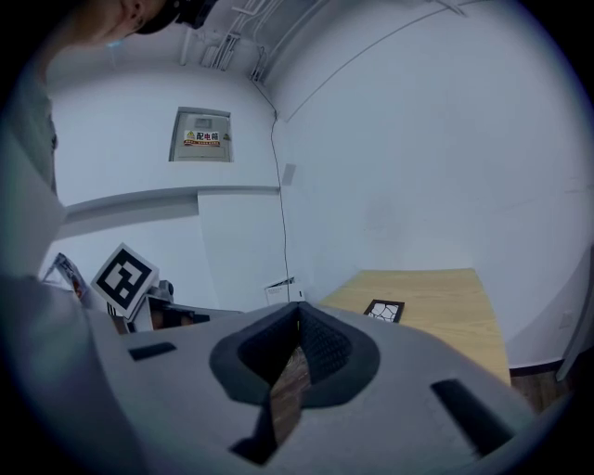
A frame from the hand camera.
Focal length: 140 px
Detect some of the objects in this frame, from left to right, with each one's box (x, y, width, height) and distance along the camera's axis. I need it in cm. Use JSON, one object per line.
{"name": "grey electrical box", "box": [170, 108, 61, 54], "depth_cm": 82.1}
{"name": "white box", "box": [265, 283, 40, 22], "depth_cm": 101.6}

